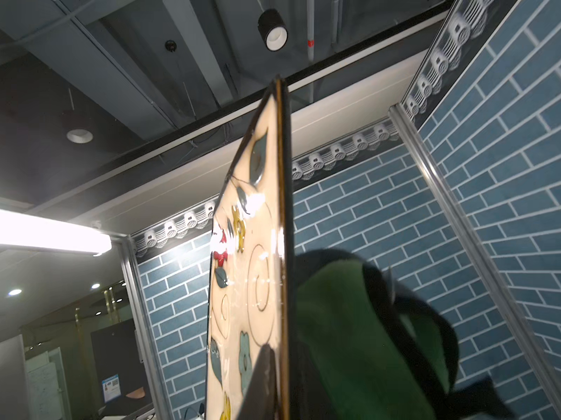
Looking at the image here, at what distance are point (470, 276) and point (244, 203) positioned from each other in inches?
31.72

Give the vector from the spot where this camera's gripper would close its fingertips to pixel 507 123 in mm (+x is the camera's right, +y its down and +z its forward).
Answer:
(452, -214, 387)

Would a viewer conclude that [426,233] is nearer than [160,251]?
Yes

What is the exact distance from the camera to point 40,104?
1.610 meters

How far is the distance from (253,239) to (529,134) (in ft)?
1.984

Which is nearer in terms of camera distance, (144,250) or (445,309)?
(445,309)

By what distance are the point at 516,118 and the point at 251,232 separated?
607mm

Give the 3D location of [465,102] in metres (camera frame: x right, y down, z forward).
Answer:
(0.420, -0.227, 0.548)

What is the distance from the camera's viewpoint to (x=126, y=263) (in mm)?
755

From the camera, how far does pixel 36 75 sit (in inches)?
58.10

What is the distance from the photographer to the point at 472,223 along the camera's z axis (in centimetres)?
67.0

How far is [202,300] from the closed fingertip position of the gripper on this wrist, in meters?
0.701

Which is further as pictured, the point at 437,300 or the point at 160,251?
the point at 160,251

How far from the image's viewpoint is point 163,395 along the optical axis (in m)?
0.679

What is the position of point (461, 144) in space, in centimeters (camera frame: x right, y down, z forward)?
(45.4, -15.4, 60.3)

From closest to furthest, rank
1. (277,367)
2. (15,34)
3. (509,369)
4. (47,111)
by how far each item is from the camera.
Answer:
(277,367) → (509,369) → (15,34) → (47,111)

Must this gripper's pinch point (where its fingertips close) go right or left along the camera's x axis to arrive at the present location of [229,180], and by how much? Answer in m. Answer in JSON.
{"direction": "left", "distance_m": 0.034}

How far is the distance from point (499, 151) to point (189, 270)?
847 millimetres

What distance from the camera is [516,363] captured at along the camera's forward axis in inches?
24.49

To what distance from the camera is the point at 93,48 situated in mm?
1369

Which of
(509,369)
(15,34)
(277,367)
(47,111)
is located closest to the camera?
(277,367)

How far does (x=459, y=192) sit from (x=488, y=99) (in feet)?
0.829

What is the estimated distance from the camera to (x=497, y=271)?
2.128 feet

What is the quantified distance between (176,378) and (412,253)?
2.565ft

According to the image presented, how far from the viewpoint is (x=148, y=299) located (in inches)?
29.02

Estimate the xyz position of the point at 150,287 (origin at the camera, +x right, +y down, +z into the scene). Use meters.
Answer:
(-0.417, 0.233, 0.743)

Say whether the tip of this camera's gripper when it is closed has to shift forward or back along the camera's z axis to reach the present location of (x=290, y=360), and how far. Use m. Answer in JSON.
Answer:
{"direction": "back", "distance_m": 0.027}
